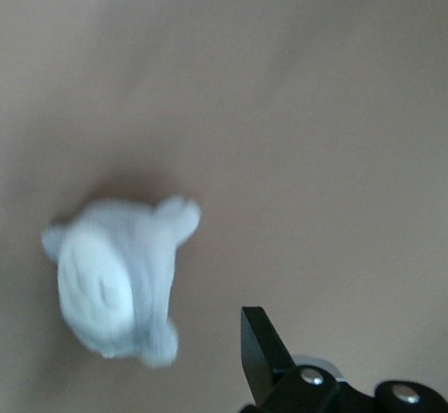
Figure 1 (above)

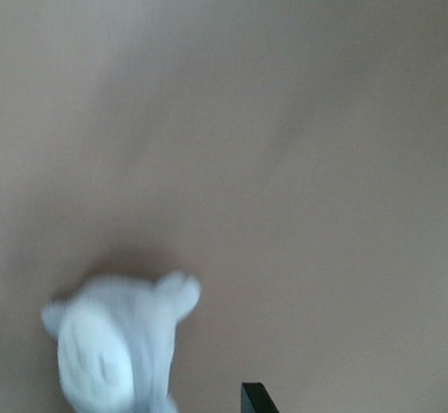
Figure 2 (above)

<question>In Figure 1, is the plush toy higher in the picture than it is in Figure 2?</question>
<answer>Yes.</answer>
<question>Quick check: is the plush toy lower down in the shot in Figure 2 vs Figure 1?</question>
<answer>Yes.</answer>
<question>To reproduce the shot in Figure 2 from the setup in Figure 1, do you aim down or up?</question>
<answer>Up.</answer>
